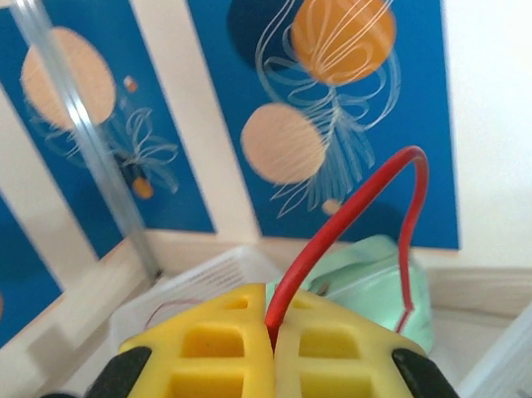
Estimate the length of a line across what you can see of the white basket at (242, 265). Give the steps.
Actual size ≈ 35.3 cm
Opposite edges: (110, 328), (267, 258)
Size in the image = √((267 - 110)² + (328 - 258)²) = 172 px
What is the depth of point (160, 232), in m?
1.059
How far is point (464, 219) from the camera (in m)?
0.663
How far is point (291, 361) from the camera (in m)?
0.060
